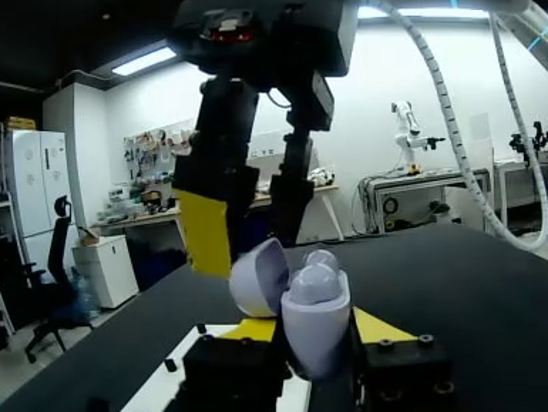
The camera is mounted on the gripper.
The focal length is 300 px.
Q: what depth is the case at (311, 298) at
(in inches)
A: about 3.6 inches
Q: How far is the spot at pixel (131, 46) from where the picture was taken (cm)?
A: about 291.0 centimetres
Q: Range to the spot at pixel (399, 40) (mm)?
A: about 2753 millimetres
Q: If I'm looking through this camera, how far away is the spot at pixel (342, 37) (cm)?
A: about 13.1 centimetres
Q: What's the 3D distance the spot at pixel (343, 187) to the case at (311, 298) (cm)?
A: about 297.1 centimetres
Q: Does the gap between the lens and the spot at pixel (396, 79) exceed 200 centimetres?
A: yes
